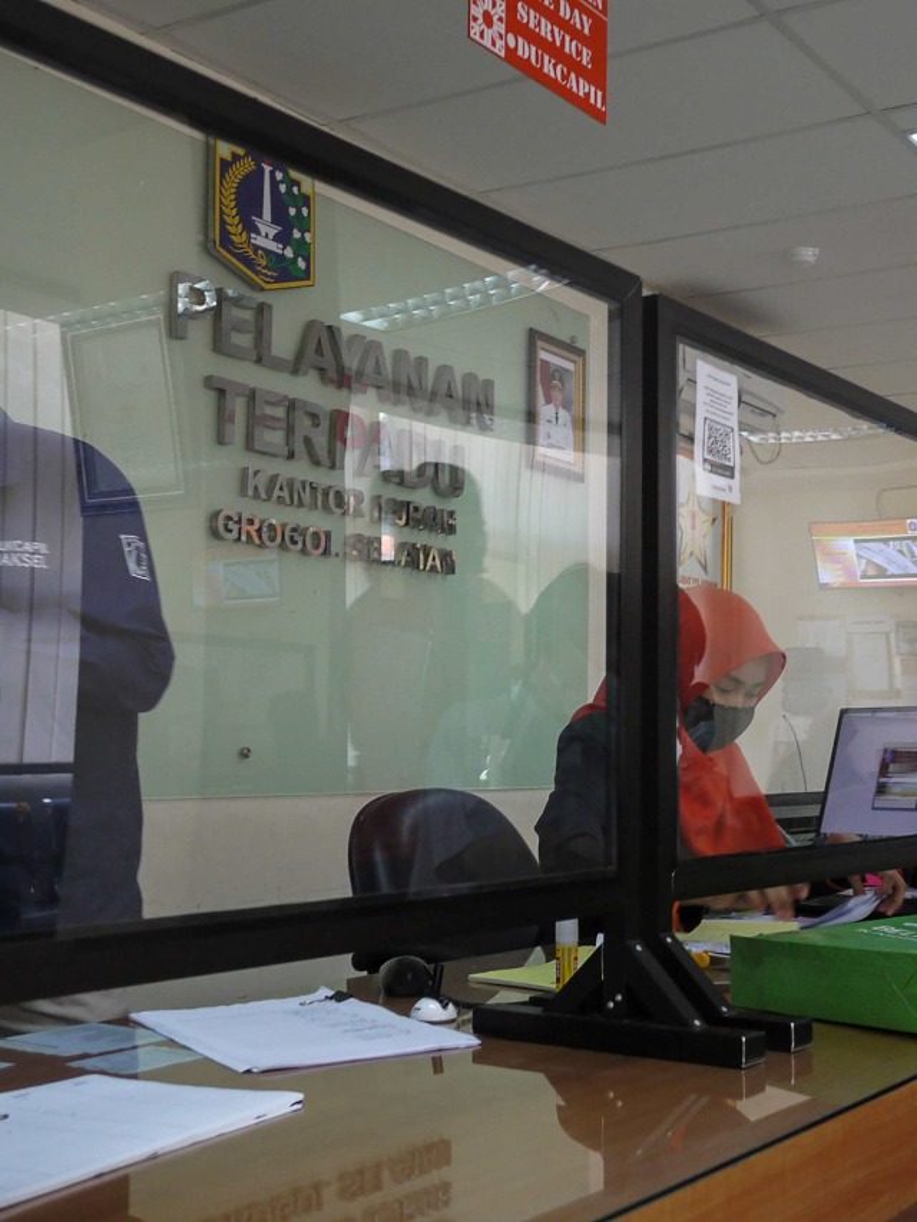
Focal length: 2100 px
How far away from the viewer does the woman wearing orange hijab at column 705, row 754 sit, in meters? 4.59
